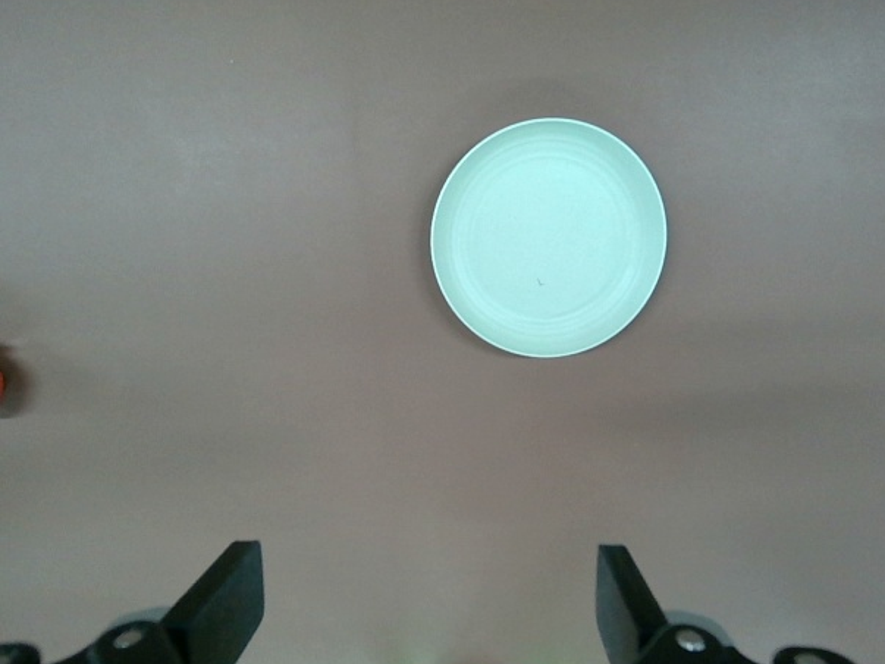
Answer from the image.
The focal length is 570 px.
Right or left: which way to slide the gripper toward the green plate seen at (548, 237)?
The green plate seen at (548, 237)? right.
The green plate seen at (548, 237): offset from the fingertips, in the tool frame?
It's 3.5 in to the right, 4.9 in up and 16.3 in forward in the gripper's frame.
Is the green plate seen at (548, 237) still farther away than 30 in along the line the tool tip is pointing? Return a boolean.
False
